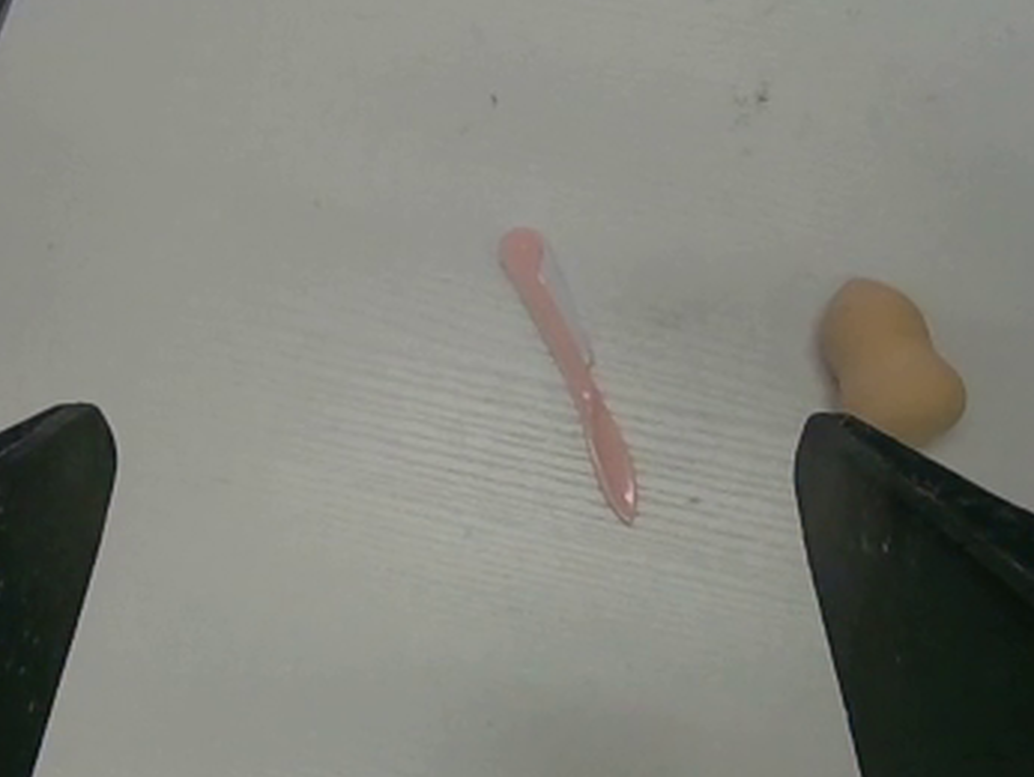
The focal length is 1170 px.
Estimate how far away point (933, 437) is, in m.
0.356
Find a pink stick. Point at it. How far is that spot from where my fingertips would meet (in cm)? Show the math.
Where the fingertips would meet: at (452, 433), depth: about 14.9 cm
Pink stick: at (572, 375), depth: about 39.1 cm
Forward = object depth - fingertip depth = 39.1 - 14.9 = 24.2 cm
Right of the fingertips: about 3.1 cm
Down from the fingertips: about 0.8 cm
Distance = sqrt(forward^2 + right^2 + down^2) = sqrt(24.2^2 + 3.1^2 + 0.8^2) = 24.4 cm
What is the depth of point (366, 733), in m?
0.367
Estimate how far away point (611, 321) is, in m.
0.395
